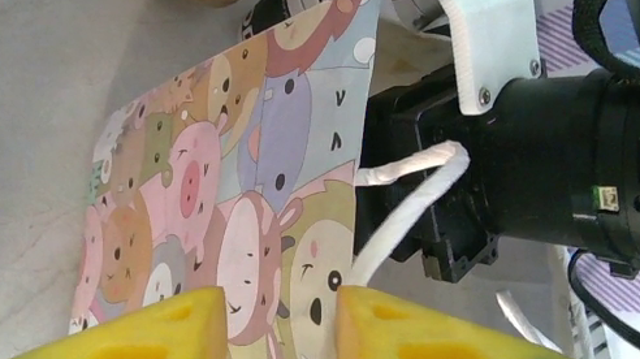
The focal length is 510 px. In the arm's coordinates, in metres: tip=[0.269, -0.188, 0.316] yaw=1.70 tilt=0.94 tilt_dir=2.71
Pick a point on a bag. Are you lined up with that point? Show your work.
Bag: at (246, 132)
Spot straight below the gripper: (8, 287)
Offset right in the image ≈ 0.036 m
Offset up in the image ≈ 0.056 m
Image right, in the arm's axes = (cos(yaw), sin(yaw)) = (cos(1.70), sin(1.70)) = (-0.129, 0.992)
Image up, in the arm's axes = (-sin(yaw), cos(yaw)) = (-0.992, -0.129)
Move = offset right · image right + offset up · image up = 0.036 · (-0.129, 0.992) + 0.056 · (-0.992, -0.129) = (-0.060, 0.028) m
New position = tip + move = (0.269, -0.188) + (-0.060, 0.028) = (0.209, -0.160) m
Distance to move = √((-0.060)² + 0.028²) = 0.066 m
Lined up (within 0.02 m)? 0.066 ≥ 0.02, so no
